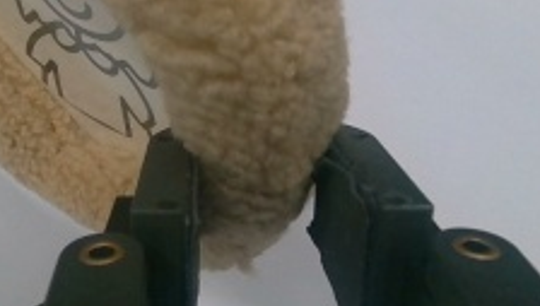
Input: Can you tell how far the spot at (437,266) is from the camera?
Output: About 7 centimetres
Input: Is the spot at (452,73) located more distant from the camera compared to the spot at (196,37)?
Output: Yep
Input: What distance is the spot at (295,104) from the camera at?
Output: About 8 centimetres
